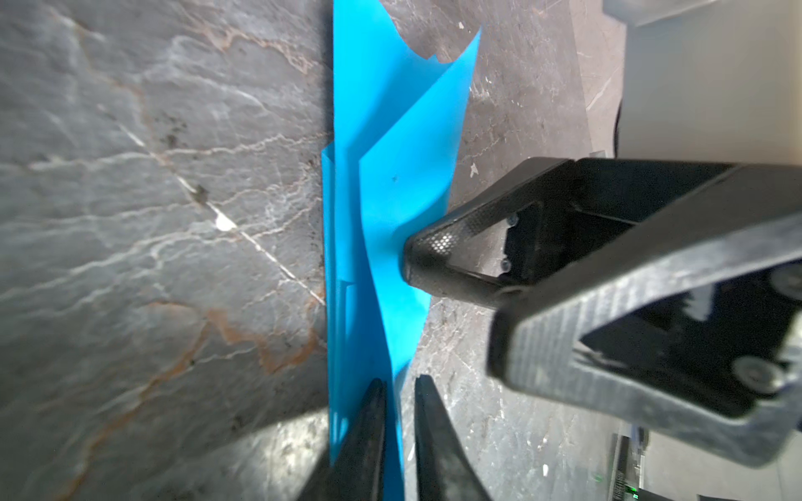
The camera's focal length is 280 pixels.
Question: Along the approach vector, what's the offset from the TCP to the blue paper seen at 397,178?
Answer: 4.0 centimeters.

